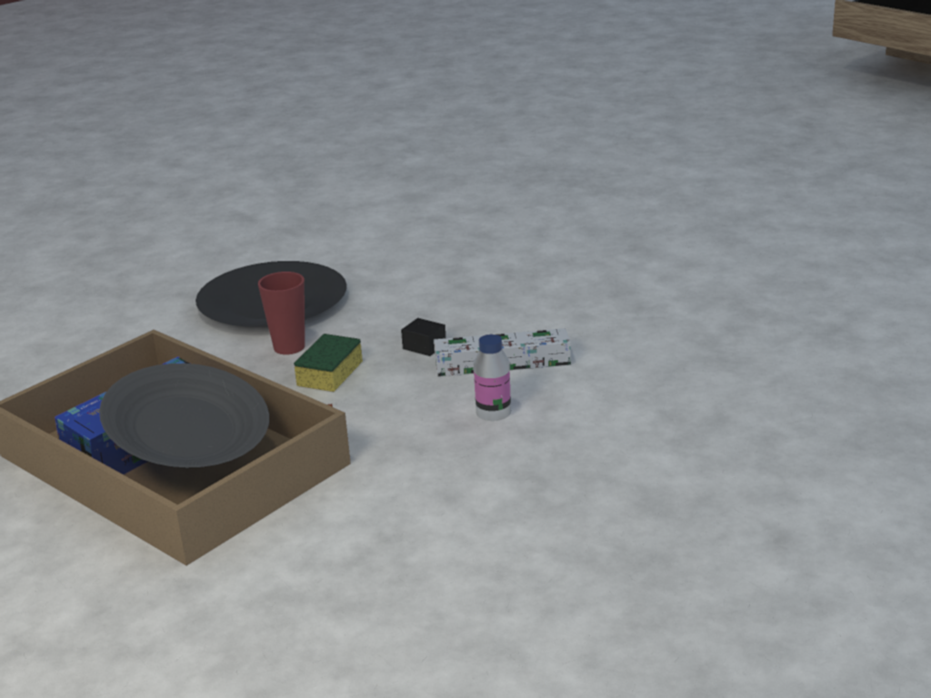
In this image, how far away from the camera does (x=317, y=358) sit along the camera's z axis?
1.85m

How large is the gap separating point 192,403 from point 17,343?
474 mm

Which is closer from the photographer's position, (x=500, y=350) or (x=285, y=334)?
(x=500, y=350)

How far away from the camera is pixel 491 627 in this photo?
1390 mm

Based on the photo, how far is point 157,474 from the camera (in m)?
1.67

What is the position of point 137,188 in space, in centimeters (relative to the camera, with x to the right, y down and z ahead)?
(-62.7, -30.7, 256.9)

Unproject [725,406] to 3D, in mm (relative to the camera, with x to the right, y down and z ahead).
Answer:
(339, 75, 1755)

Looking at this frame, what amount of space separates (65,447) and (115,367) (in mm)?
241

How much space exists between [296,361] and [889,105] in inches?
60.63

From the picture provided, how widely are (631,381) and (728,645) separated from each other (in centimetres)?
54.2

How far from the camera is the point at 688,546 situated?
149.5 cm

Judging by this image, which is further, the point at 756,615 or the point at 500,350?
the point at 500,350

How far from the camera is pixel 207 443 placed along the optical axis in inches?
64.11

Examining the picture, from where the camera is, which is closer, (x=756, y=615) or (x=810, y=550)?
(x=756, y=615)

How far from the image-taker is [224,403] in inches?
66.56

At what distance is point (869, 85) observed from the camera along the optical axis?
2.90 metres

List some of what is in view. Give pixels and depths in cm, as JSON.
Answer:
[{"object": "box", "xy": [515, 346], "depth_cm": 185.2}, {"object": "plate", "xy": [244, 299], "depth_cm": 210.3}]

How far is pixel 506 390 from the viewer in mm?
1740
